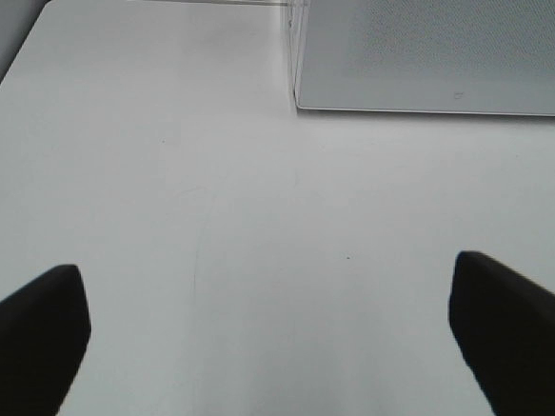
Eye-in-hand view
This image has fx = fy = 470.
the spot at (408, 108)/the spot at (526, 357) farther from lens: the spot at (408, 108)
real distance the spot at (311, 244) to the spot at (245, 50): 312 mm
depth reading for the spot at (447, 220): 451 mm
